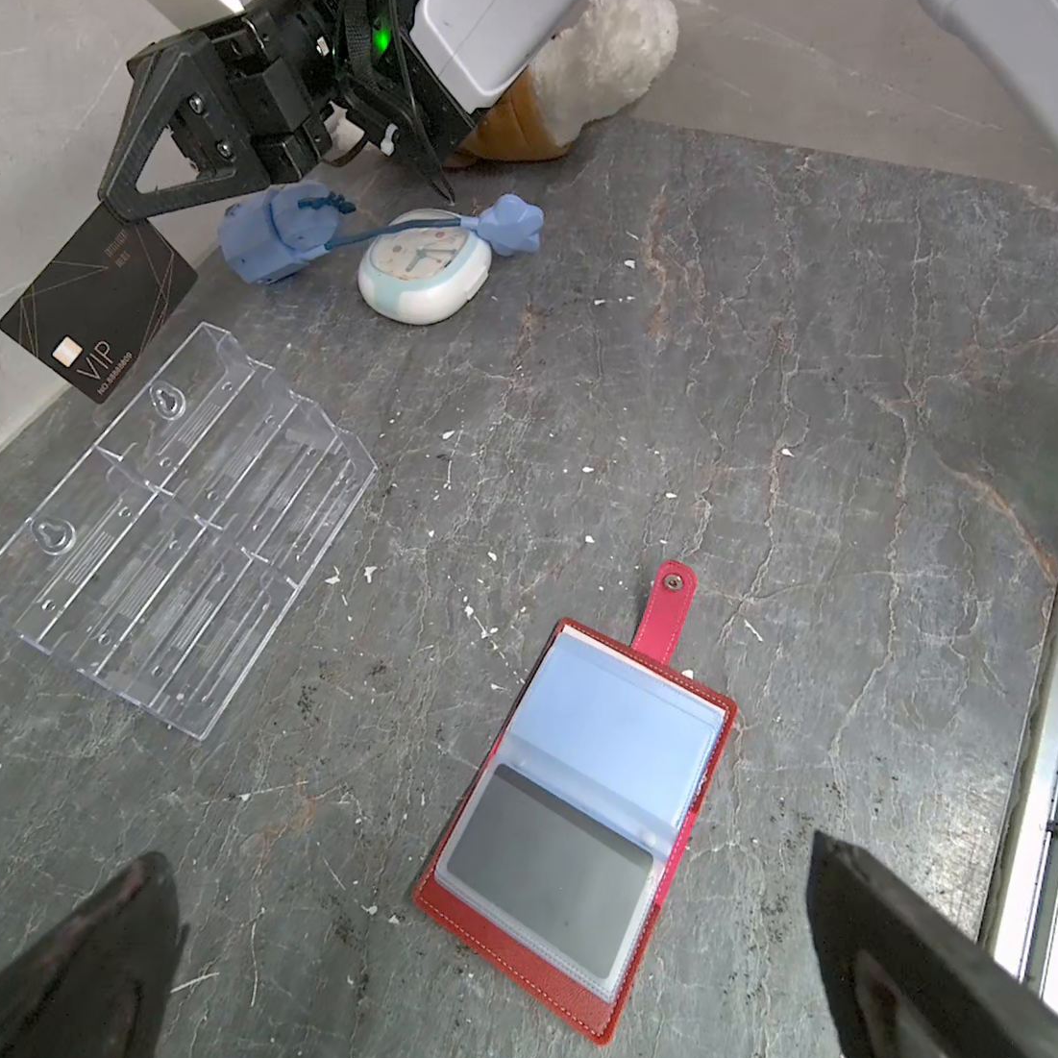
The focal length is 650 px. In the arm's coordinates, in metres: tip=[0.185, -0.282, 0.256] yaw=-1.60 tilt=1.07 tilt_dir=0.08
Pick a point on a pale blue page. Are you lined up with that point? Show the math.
Pale blue page: pixel (616, 719)
Where the gripper would land if lowered straight down: (591, 963)
Gap right in the image ≈ 0.022 m
Gap up in the image ≈ 0.101 m
Image right, in the arm's axes = (cos(yaw), sin(yaw)) = (cos(-1.60), sin(-1.60)) = (-0.029, -1.000)
Image up, in the arm's axes = (-sin(yaw), cos(yaw)) = (1.000, -0.029)
Move = gap right * image right + gap up * image up = 0.022 * (-0.029, -1.000) + 0.101 * (1.000, -0.029) = (0.100, -0.025) m
Target = tip + move = (0.185, -0.282) + (0.100, -0.025) = (0.285, -0.307) m
Distance to move = sqrt(0.100^2 + (-0.025)^2) = 0.103 m
Lined up (within 0.02 m)? 0.103 >= 0.02, so no
